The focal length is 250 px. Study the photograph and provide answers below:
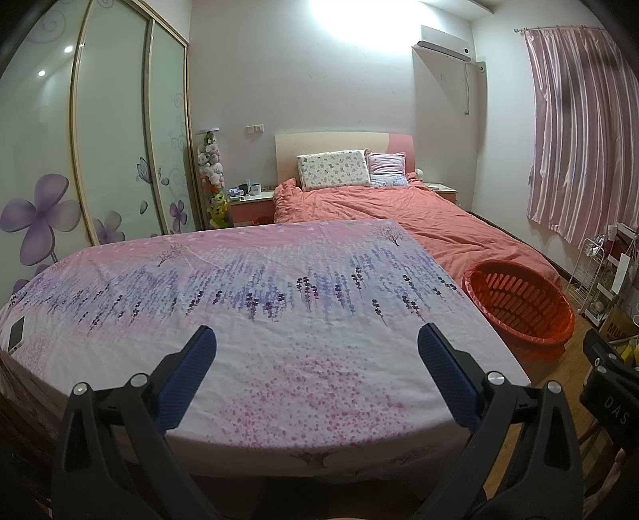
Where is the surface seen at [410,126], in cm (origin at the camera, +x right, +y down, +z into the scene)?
(102.8, -149.1, 228.8)

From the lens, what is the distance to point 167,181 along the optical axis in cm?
159.5

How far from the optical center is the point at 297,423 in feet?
0.651

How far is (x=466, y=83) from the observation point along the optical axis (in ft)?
6.781

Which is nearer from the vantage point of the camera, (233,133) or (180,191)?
(180,191)

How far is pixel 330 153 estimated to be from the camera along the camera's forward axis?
216.8 cm

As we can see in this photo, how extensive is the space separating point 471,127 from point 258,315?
336.3 cm

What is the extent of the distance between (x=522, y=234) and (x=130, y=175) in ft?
11.759

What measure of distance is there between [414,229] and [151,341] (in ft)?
4.328

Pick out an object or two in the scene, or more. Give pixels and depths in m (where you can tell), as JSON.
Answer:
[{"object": "phone", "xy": [16, 334]}, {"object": "cloth", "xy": [280, 304], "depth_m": 0.362}]

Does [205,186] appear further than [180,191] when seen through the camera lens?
Yes

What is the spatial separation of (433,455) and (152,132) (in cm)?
201.6

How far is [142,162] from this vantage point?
4.093ft

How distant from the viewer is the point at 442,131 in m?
2.346

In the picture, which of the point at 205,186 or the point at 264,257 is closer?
the point at 264,257

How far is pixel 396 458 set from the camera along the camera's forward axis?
18.8cm

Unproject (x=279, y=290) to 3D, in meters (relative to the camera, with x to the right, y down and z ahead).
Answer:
(-0.062, 0.047, 0.394)

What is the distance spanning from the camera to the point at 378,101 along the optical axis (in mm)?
2137
